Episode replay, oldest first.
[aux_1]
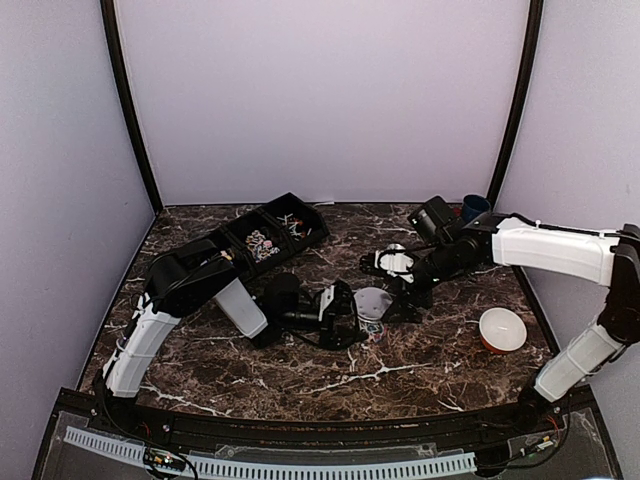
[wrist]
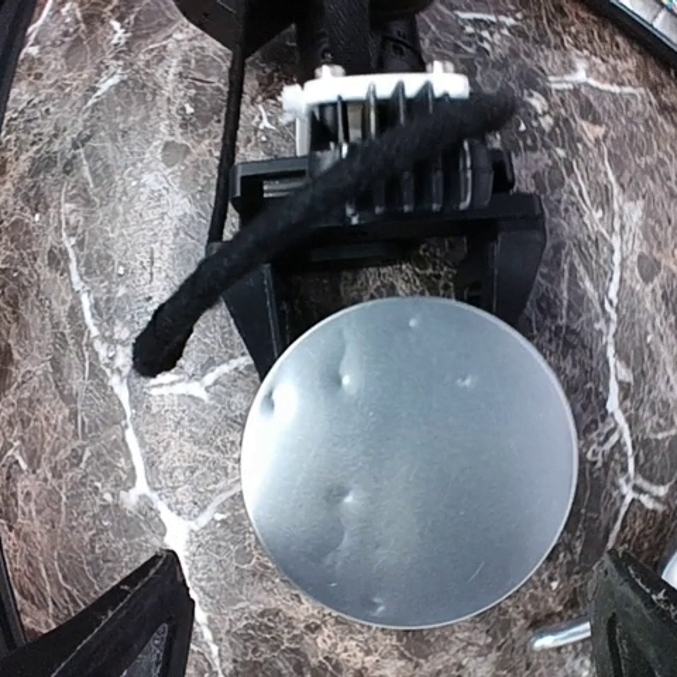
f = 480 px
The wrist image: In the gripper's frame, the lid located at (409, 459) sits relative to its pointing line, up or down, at 1cm up.
